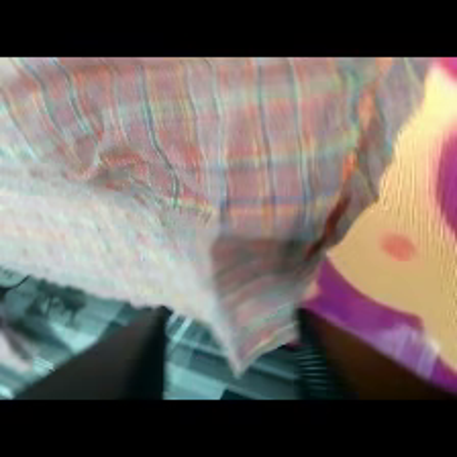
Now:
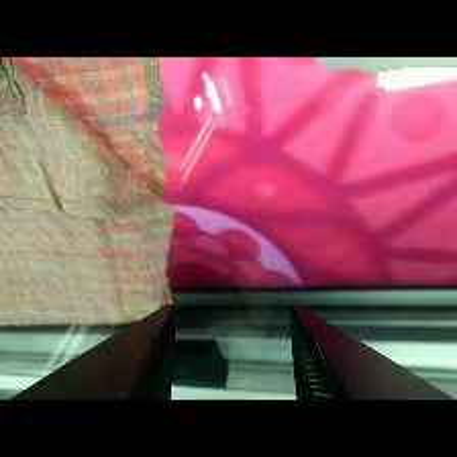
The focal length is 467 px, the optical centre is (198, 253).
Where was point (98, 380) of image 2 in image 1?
on the gripper
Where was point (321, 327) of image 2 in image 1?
on the gripper
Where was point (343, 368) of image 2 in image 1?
on the gripper
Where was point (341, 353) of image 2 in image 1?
on the gripper
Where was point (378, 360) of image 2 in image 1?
on the gripper
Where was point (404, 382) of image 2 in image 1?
on the gripper
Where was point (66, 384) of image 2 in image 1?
on the gripper
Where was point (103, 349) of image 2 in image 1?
on the gripper
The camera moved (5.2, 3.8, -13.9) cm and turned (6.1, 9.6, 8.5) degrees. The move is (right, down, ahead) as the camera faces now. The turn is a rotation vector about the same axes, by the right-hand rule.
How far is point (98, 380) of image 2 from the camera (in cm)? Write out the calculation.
Match in image 1: it moves with the camera, so can't triangulate
Estimated depth ≈ 11.3 cm
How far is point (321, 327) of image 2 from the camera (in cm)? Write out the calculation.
Match in image 1: it moves with the camera, so can't triangulate
Estimated depth ≈ 15.0 cm
